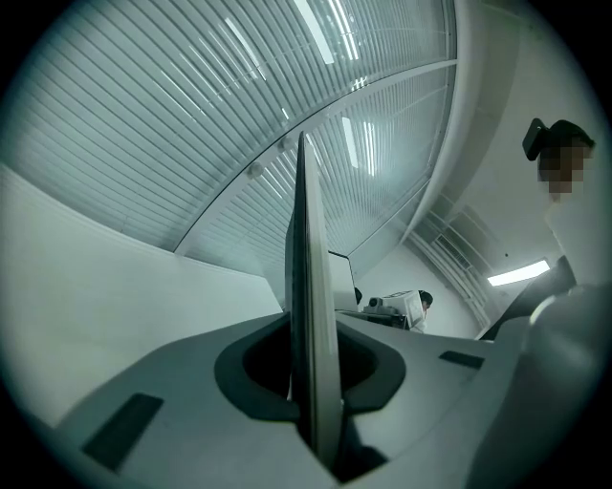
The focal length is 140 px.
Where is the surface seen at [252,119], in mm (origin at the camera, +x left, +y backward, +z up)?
(118, -255, 283)

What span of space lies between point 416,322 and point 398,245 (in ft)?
11.619

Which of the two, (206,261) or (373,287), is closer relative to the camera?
(206,261)

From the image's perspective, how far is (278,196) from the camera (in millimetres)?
464

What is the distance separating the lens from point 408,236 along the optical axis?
9.379 ft

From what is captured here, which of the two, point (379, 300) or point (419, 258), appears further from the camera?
point (419, 258)

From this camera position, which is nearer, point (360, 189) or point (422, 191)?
point (360, 189)

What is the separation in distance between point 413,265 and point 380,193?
302.9 centimetres

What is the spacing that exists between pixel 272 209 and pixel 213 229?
8.00 inches

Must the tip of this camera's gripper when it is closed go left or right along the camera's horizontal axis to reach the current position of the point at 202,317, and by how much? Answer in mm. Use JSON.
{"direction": "left", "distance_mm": 271}

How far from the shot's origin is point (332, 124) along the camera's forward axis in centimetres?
36.2

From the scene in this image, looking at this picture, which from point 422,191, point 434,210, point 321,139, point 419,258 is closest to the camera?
point 321,139

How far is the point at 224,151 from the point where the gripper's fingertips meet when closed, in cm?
37.1

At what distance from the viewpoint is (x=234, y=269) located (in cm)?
59.1

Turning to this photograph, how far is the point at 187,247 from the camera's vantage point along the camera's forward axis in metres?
0.365

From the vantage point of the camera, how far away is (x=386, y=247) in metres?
2.515

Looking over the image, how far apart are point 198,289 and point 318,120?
57.9 cm

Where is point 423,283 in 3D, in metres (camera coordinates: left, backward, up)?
(-2.763, -2.789, -0.904)

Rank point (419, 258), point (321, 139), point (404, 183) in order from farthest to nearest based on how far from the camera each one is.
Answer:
point (419, 258) > point (404, 183) > point (321, 139)

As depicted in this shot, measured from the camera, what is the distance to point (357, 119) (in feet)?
1.260

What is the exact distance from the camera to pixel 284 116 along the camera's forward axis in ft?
0.925

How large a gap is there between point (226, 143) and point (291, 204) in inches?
11.88

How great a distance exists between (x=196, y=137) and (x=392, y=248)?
367.1cm

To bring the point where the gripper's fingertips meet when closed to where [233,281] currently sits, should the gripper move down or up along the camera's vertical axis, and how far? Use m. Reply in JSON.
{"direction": "down", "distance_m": 0.085}

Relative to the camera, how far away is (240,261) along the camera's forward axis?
1.905ft

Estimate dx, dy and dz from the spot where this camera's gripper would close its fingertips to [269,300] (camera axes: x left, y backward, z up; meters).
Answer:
(0.171, -0.504, -0.197)

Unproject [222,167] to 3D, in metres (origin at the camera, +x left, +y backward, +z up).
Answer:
(0.202, -0.298, 0.188)
